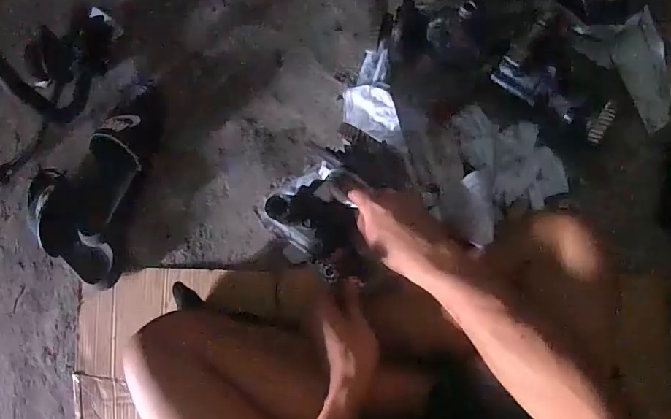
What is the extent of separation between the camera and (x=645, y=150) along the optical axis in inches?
21.72

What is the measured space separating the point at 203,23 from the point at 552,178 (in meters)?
0.667

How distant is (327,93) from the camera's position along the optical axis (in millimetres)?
709

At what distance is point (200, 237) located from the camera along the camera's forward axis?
2.287 feet

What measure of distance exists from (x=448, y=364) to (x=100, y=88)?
2.575 feet

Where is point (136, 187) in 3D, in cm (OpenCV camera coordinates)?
(-34.3, -4.6, 72.6)

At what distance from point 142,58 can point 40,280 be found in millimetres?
475

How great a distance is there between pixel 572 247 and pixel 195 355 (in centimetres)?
42.8

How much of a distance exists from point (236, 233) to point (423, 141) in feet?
1.032

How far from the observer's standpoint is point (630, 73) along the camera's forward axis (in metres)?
0.594

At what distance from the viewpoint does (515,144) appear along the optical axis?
1.972ft

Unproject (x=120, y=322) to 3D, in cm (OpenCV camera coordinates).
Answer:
(-37.4, 18.3, 69.4)

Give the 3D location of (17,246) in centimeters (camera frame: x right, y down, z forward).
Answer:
(-67.6, 5.0, 77.8)

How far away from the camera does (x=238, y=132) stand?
2.360 ft

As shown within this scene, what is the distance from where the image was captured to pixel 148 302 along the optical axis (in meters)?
0.696

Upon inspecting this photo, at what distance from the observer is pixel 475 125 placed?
2.045ft

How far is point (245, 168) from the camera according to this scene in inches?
27.79
